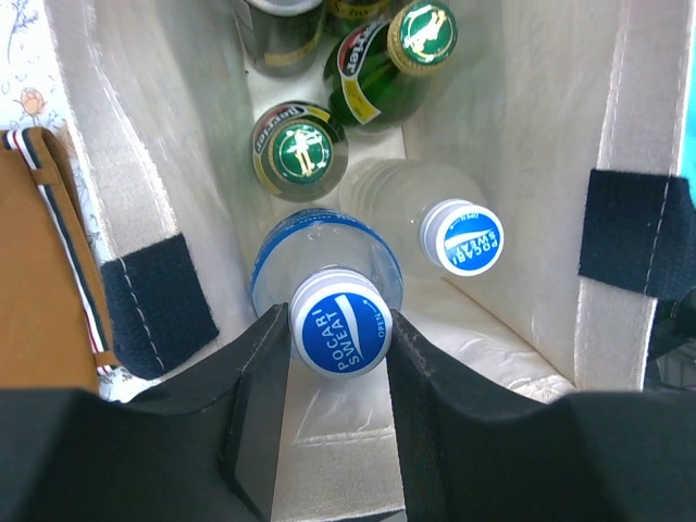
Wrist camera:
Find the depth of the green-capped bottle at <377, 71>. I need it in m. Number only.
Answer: 0.219
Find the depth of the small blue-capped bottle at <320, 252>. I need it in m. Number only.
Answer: 0.161
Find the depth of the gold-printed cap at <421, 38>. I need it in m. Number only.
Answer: 0.173
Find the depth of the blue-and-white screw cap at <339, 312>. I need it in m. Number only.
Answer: 0.124
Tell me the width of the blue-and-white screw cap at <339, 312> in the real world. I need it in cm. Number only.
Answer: 3.0
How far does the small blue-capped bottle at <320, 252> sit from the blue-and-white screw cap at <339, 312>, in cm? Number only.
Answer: 4.1
